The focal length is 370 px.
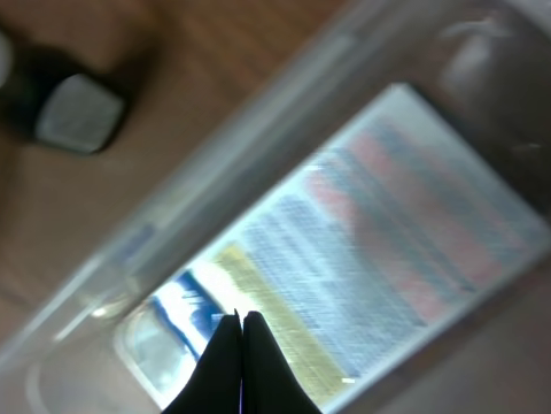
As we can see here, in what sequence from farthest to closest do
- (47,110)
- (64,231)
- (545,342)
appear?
(64,231) > (545,342) > (47,110)

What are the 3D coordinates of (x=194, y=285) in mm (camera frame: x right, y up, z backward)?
(-41, -40, -187)

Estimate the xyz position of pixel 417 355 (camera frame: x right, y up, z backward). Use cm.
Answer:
(7.7, -8.1, -21.1)

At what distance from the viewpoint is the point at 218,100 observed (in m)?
0.22

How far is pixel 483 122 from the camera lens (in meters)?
0.21

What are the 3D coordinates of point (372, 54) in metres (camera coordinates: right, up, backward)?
(0.055, 0.087, -0.217)

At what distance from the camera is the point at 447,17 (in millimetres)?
215

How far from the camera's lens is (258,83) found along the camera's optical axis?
22.2cm

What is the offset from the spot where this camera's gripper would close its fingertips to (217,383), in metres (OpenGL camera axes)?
(0.000, 0.006, 0.036)

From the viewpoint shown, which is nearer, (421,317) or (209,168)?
(421,317)

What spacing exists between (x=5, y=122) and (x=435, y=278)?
209 mm

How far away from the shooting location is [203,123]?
223 mm

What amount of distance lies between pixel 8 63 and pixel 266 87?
0.432 feet

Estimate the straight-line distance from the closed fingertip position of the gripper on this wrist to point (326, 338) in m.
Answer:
0.10

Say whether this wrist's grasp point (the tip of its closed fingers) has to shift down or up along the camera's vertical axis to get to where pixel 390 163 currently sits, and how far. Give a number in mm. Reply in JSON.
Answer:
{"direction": "up", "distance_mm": 55}

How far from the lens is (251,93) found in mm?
222

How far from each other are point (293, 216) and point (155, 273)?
0.10 metres

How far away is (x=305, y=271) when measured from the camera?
18.2 centimetres

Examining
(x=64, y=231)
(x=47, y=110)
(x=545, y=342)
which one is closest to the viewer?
(x=47, y=110)

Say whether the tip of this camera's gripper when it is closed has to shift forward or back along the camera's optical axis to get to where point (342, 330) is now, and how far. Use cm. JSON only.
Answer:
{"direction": "forward", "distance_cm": 8.6}

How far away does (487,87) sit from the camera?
0.21m

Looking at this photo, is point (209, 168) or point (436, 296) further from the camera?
point (209, 168)

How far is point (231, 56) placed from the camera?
22.3 cm

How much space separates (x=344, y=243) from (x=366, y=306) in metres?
0.03

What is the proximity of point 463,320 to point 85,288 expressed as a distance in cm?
22.1

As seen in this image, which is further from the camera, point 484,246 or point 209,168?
point 209,168

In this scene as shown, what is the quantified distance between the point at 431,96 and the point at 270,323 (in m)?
0.15
